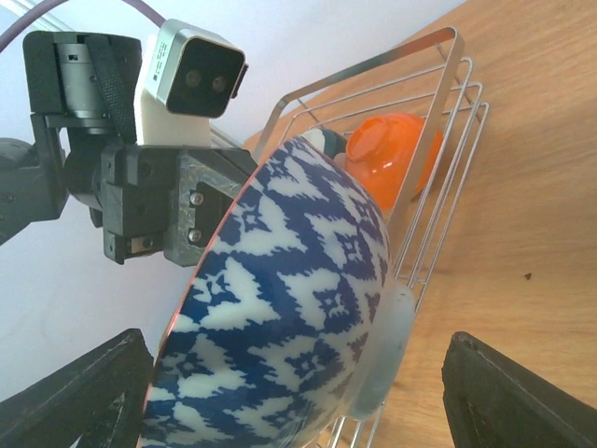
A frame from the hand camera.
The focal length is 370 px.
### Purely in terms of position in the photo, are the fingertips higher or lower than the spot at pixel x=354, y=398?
In the photo, the fingertips appear higher than the spot at pixel x=354, y=398.

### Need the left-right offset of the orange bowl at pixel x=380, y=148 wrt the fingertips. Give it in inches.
For the orange bowl at pixel x=380, y=148: 3.3 inches right.

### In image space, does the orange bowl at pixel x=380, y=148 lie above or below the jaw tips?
In the frame, the orange bowl at pixel x=380, y=148 is above the jaw tips.

